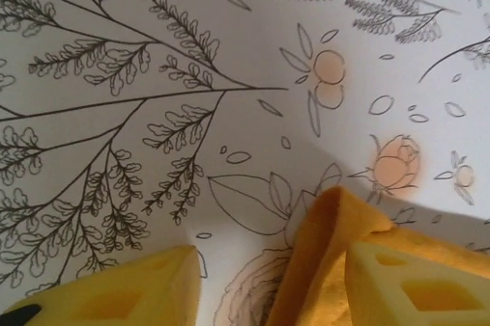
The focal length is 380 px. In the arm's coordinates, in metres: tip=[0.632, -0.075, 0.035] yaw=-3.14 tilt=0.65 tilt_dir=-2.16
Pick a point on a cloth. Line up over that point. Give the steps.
Cloth: at (310, 321)
Spot straight below the gripper: (259, 250)
Offset right in the picture ≈ 0.014 m
Offset up in the picture ≈ -0.020 m
Picture right, in the arm's axes = (cos(yaw), sin(yaw)) = (cos(-3.14), sin(-3.14)) = (-1.000, -0.002)
Picture up, in the arm's axes = (-sin(yaw), cos(yaw)) = (0.002, -1.000)
Move = offset right × picture right + offset up × picture up = 0.014 × (-1.000, -0.002) + (-0.020) × (0.002, -1.000) = (-0.014, 0.020) m
Target = tip + move = (0.632, -0.075) + (-0.014, 0.020) = (0.618, -0.055) m
Distance to move = √((-0.014)² + 0.020²) = 0.024 m
Already lined up (within 0.02 m)? 0.024 ≥ 0.02, so no
